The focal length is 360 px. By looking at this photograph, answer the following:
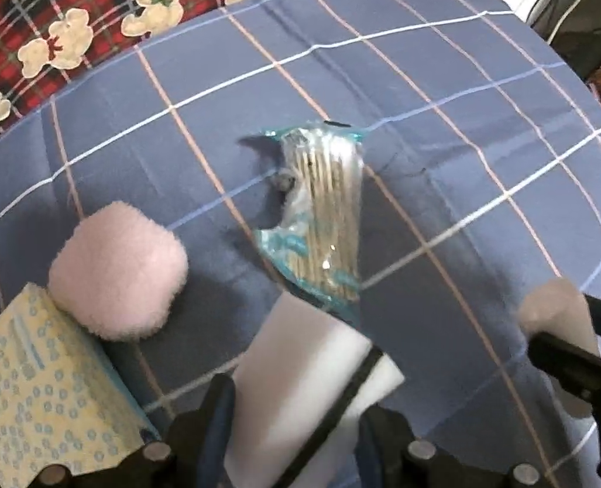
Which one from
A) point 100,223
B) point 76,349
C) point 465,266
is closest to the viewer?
point 76,349

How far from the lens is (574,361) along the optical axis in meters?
0.109

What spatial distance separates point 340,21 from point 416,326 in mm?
274

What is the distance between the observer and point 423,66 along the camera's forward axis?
0.272 metres

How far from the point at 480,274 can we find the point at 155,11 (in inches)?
13.51

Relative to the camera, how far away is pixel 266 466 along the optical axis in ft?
0.277

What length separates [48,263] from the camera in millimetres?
196

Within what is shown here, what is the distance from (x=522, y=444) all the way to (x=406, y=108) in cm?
25.1

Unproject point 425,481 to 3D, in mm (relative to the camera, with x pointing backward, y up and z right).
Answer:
(-60, -49, 28)

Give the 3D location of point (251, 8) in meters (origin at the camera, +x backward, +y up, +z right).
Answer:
(-0.290, 0.231, -0.044)

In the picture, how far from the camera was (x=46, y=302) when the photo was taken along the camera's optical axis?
5.64 inches

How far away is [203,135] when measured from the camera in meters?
0.234

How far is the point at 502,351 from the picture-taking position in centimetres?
19.1

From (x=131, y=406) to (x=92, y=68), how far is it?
28.7 centimetres

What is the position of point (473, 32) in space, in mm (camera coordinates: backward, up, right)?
(-303, 234, 184)

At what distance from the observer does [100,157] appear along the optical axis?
22.5 cm

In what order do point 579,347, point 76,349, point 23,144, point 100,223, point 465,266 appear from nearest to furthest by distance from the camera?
point 579,347, point 76,349, point 100,223, point 465,266, point 23,144

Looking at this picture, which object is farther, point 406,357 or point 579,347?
point 406,357

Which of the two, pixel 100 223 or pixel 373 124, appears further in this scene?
pixel 373 124

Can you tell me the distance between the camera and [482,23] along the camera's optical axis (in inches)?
12.28

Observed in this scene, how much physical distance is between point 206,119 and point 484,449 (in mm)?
285

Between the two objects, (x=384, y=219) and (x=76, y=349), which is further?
(x=384, y=219)

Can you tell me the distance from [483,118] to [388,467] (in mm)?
278
